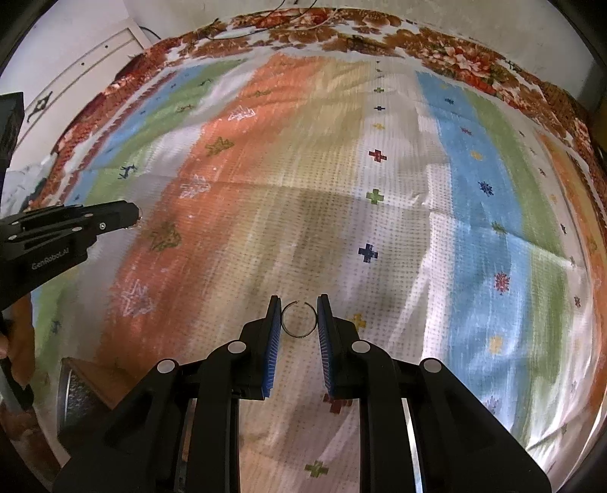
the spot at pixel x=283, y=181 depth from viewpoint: 22.3 cm
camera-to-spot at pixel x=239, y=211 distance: 21.3 cm
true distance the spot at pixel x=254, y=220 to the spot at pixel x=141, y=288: 12.9 cm
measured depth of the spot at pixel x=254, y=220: 20.7 cm
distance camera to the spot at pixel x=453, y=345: 14.5 cm
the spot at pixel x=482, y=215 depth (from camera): 19.0 cm
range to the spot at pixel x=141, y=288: 18.1 cm
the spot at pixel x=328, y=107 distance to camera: 28.1 cm
